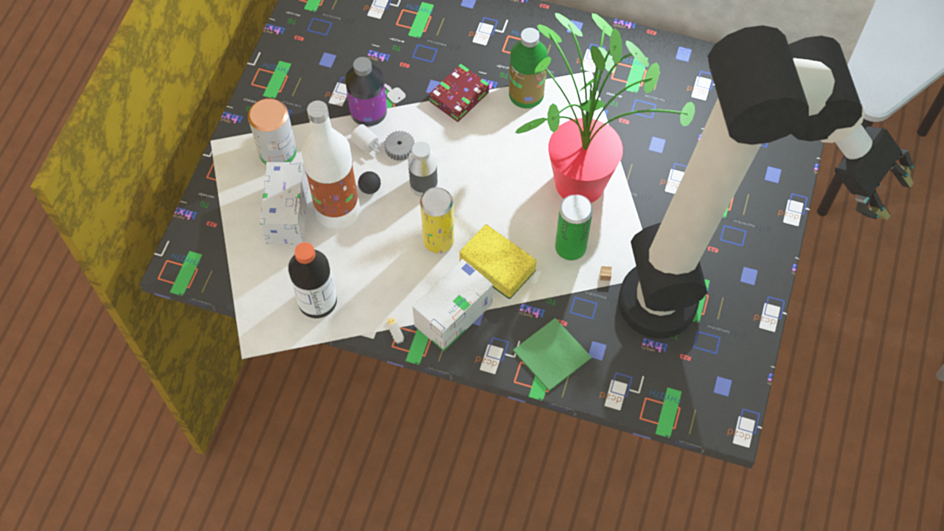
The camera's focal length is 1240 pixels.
| dist the bottle @ (x=422, y=168) to the can @ (x=272, y=131) (metres) | 0.25 |
| the box @ (x=459, y=93) depth (from camera) (metres) | 2.19 |
| the bottle @ (x=422, y=168) vs pixel (x=412, y=373) farther | pixel (x=412, y=373) |
